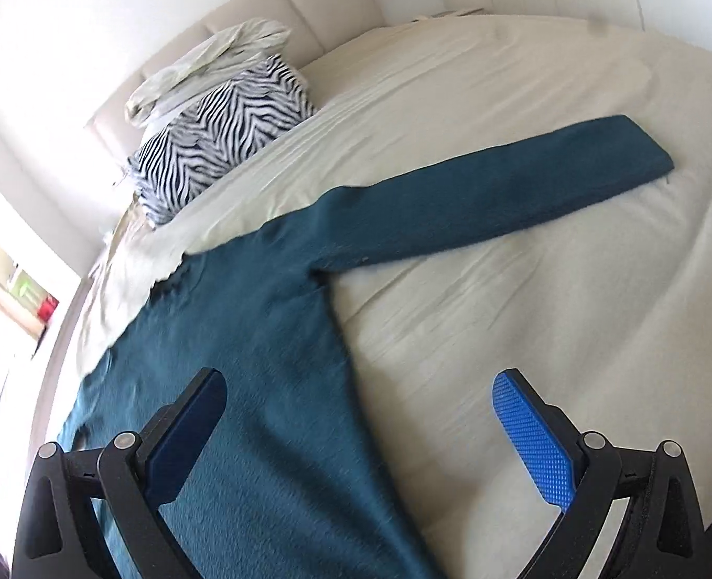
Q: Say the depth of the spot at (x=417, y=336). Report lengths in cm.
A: 25.0
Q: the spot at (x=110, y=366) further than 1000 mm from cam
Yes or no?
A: No
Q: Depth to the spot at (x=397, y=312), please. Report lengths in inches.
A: 10.6
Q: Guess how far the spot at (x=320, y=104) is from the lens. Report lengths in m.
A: 0.827
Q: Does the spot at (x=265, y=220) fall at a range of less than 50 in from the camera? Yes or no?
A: Yes
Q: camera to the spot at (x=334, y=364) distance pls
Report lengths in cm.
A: 26.1
